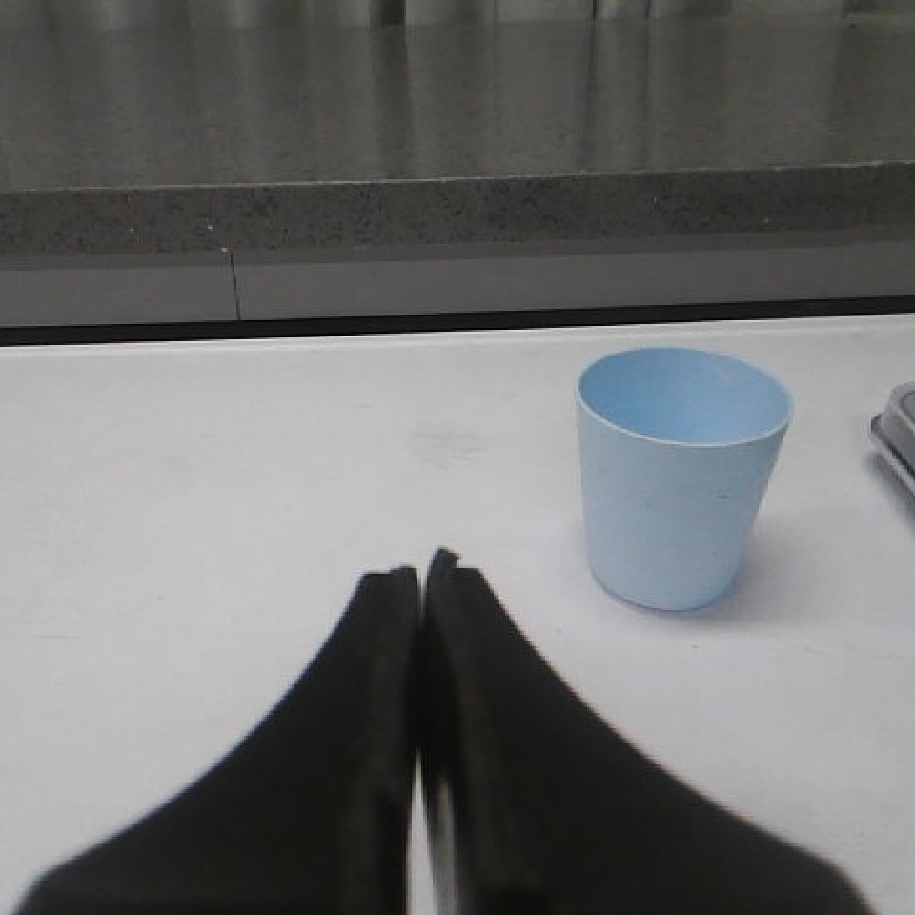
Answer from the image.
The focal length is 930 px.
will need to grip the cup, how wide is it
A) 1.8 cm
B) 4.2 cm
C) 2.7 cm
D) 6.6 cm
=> D
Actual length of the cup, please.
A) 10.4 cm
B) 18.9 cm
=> A
